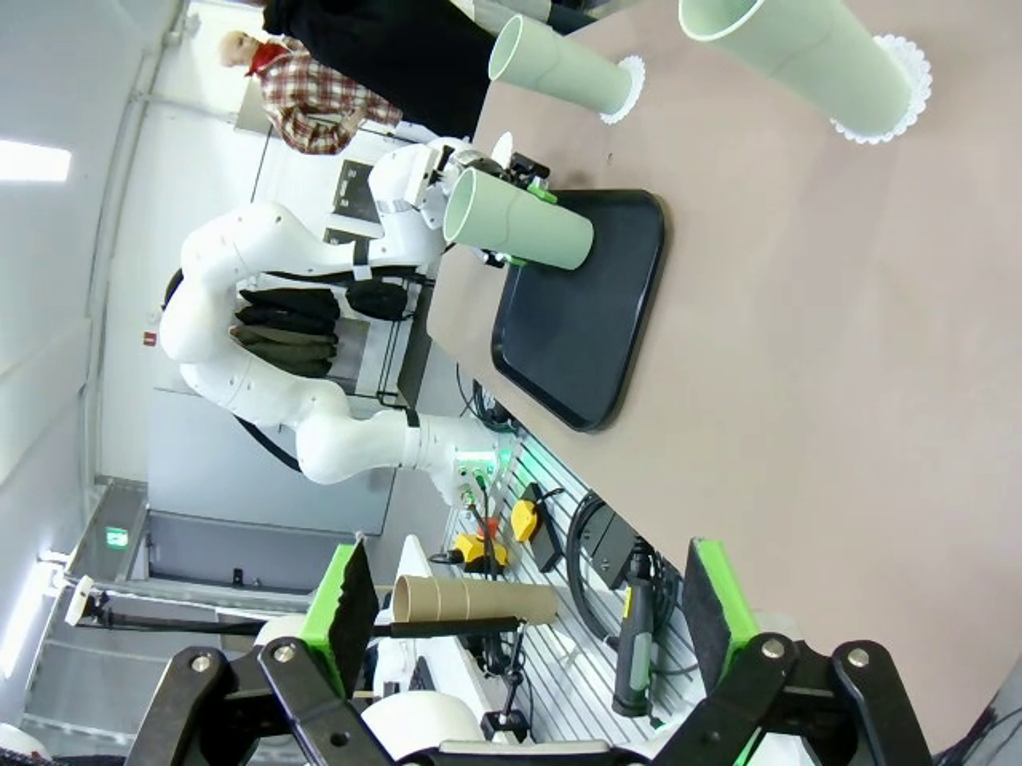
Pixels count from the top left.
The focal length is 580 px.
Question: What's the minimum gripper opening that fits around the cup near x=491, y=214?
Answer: 7.4 cm.

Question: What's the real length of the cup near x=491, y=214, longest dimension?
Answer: 17.3 cm.

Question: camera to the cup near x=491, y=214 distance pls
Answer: 59.1 cm.

